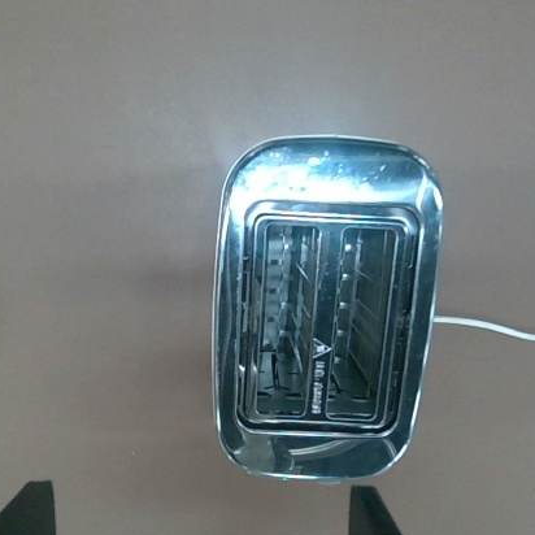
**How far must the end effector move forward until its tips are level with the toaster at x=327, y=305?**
It's 0.194 meters.

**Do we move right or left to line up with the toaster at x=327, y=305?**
Right for the toaster at x=327, y=305.

